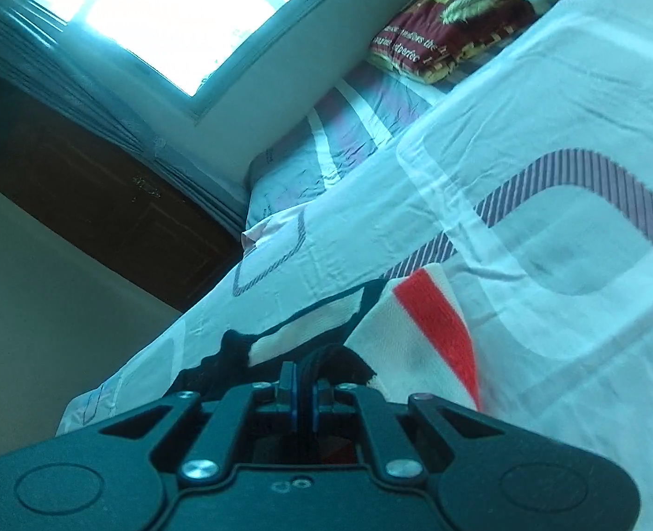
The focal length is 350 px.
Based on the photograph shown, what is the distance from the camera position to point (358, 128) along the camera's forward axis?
1.105 metres

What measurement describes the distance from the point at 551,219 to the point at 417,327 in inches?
3.84

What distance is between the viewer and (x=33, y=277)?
1.490 m

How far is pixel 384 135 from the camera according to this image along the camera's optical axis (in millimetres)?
955

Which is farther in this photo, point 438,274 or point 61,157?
point 61,157

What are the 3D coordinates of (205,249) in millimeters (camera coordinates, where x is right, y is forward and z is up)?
(-725, 1983, 106)

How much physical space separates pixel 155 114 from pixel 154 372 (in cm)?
149.3

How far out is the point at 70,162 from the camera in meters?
1.471

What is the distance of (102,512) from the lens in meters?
0.037

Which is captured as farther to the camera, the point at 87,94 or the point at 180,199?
the point at 180,199

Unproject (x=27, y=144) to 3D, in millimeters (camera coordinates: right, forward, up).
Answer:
(-1675, 1313, 743)

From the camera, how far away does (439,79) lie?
906 millimetres

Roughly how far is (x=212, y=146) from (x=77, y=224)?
101.1 cm

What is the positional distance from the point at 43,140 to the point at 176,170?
34.63 inches

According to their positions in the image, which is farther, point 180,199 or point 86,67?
point 180,199

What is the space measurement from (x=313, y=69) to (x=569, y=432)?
1.708m

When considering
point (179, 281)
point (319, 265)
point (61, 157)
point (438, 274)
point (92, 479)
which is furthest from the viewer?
point (179, 281)

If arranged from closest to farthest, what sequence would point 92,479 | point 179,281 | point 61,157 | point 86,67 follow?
point 92,479, point 86,67, point 61,157, point 179,281

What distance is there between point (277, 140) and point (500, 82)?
1.537m

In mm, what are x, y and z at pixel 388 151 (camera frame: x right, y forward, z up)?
(60, 314, 109)

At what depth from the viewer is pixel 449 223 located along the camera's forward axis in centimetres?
21.3

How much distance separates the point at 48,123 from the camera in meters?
1.292

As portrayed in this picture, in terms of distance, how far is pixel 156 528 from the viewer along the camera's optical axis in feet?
0.123
